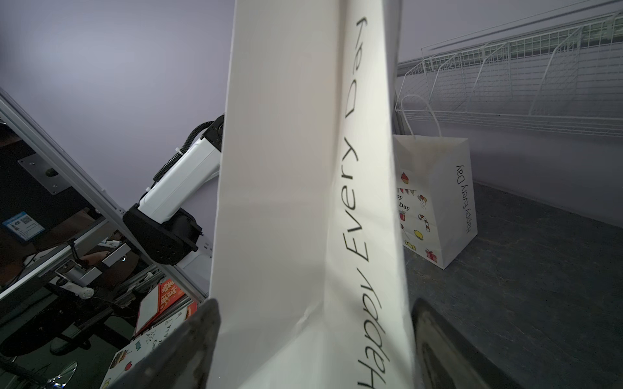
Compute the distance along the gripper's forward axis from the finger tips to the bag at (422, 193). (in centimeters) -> 35.0
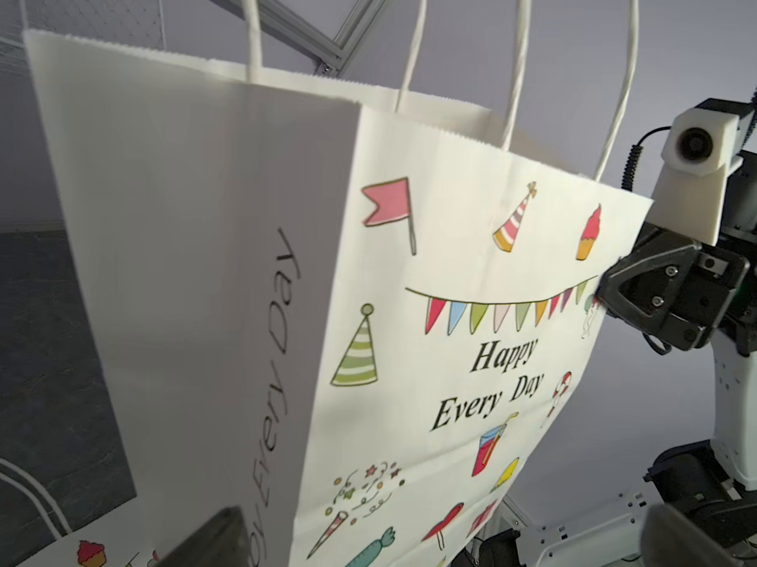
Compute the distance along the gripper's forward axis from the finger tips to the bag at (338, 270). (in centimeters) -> 2.1
